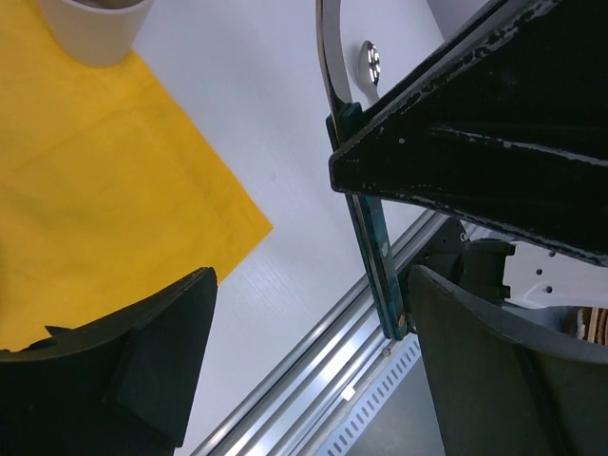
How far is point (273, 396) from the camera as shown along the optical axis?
41.7 centimetres

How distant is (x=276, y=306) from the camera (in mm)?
422

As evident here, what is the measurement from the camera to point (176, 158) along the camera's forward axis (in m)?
0.367

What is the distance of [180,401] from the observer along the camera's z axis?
0.361 ft

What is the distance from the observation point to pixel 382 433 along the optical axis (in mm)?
495

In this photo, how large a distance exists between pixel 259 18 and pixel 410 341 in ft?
1.509

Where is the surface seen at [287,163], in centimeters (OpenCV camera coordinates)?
(-2.5, -7.5, 43.3)

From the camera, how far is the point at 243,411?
0.399 m

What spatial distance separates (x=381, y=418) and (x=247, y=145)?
39.3 cm

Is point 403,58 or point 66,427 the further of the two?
point 403,58

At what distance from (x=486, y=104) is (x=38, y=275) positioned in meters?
0.353

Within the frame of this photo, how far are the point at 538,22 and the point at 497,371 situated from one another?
71 mm

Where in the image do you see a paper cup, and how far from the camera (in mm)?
[95, 27], 250 mm

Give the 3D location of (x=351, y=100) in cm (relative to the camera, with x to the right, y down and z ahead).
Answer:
(1.3, -3.9, 11.2)

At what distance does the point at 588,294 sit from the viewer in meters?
0.330

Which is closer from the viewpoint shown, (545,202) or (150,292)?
(545,202)

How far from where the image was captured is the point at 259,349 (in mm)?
410

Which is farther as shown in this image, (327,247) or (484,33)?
(327,247)
